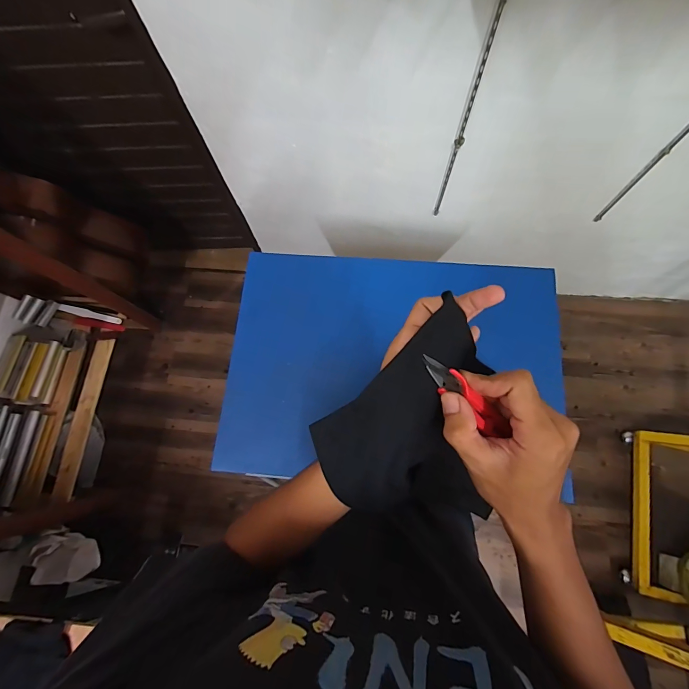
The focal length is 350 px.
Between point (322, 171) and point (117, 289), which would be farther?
point (117, 289)

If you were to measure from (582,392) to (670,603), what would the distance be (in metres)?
0.755

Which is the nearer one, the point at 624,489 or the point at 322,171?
the point at 322,171

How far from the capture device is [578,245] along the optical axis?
4.000 ft

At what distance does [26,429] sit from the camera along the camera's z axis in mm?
1244

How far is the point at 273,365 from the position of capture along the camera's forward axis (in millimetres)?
779

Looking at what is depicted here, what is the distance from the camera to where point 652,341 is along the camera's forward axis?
4.993 ft

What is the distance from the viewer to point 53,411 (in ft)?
4.296

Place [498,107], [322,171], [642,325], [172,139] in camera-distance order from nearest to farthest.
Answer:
1. [498,107]
2. [322,171]
3. [172,139]
4. [642,325]

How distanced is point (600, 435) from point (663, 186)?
37.78 inches

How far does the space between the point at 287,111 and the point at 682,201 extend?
1.133 metres

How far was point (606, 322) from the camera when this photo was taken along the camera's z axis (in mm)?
1565

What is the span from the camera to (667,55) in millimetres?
665

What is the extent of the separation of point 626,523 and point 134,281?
85.86 inches

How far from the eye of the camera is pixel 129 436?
1596 mm

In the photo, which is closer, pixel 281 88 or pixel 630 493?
pixel 281 88

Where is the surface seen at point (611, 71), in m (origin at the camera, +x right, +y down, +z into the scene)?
(0.536, -0.549, 0.701)

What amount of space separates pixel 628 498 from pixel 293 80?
1784mm

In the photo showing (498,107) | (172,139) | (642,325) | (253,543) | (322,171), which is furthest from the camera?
(642,325)

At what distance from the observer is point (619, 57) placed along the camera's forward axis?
0.676 meters

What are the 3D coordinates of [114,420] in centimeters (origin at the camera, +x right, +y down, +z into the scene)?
(-105.5, 34.7, 159.9)

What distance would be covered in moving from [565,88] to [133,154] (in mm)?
1320

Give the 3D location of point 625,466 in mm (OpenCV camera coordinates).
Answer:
(1114, 485, 1381)
